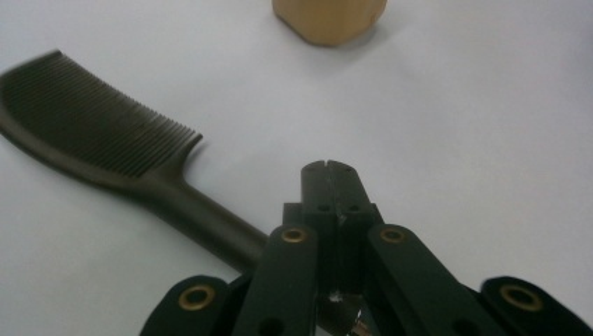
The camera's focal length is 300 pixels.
the surface at column 435, row 35–the surface at column 568, row 198 distance - 15 cm.
the surface at column 283, row 296–the dark comb seen at column 105, row 149 distance - 13 cm.
the surface at column 280, row 44–the surface at column 132, row 48 distance - 9 cm.
the surface at column 425, row 231–the surface at column 256, row 179 distance - 9 cm.
the surface at column 568, row 198 distance from viewpoint - 19 cm.
